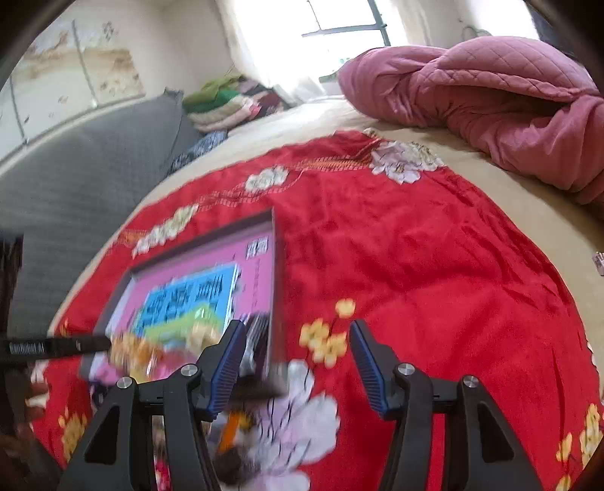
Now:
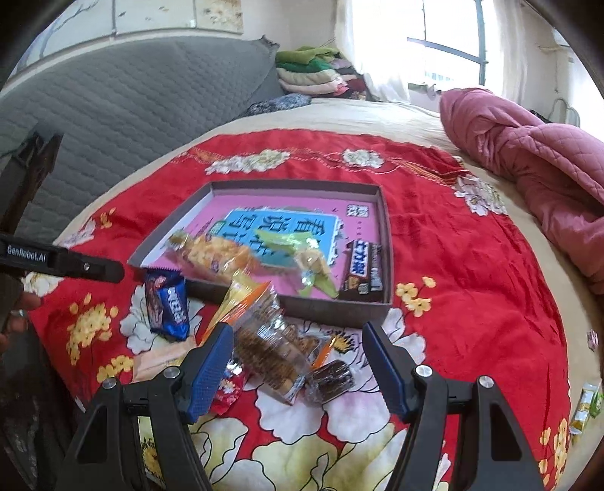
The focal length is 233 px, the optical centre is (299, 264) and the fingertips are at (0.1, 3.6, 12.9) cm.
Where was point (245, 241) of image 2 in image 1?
[153, 329]
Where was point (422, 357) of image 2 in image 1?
[333, 427]
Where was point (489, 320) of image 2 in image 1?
[441, 328]
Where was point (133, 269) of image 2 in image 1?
[83, 383]
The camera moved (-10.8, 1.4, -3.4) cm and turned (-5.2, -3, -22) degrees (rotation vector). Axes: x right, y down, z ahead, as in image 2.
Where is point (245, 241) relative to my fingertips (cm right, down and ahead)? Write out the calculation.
Match in image 1: (153, 329)
Lens distortion: too large to triangulate
Depth by eye ≈ 29.2 cm
Right of the camera ≈ -7.0 cm
Down from the camera ≈ -2.9 cm
Offset = (right, down, depth) - fingertips = (-7.0, -2.9, 29.2) - (0.1, 3.6, 12.9) = (-7.1, -6.5, 16.3) cm
Between the fingers? no
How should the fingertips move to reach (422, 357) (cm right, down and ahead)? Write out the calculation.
Match in image 1: (333, 427)
Lens distortion: too large to triangulate
Depth by eye ≈ 16.0 cm
Right of the camera ≈ 10.0 cm
Down from the camera ≈ 7.6 cm
Offset = (right, down, depth) - fingertips = (10.0, 7.6, 16.0) - (0.1, 3.6, 12.9) = (9.9, 4.0, 3.1) cm
Between the fingers? no
